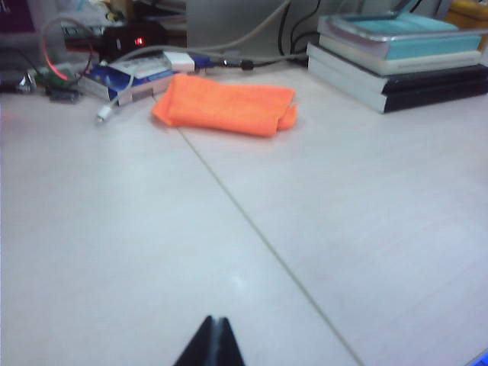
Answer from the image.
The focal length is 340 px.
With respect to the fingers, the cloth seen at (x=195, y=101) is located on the left.
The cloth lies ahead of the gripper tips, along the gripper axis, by 0.420 meters.
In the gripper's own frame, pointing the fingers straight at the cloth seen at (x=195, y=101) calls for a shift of 0.073 meters to the left and 0.055 meters down.
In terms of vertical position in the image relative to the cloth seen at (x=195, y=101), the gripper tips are further down.
